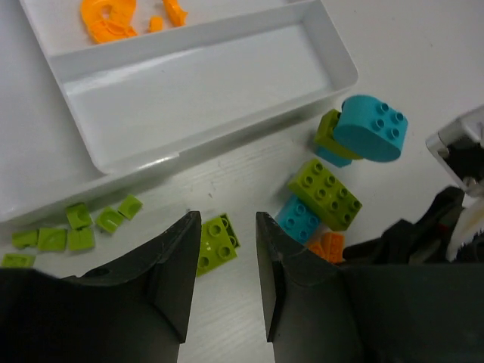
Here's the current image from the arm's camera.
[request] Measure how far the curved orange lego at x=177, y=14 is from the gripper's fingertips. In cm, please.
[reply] The curved orange lego at x=177, y=14 is 22 cm away.
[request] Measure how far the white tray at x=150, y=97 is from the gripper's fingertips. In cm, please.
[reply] The white tray at x=150, y=97 is 17 cm away.
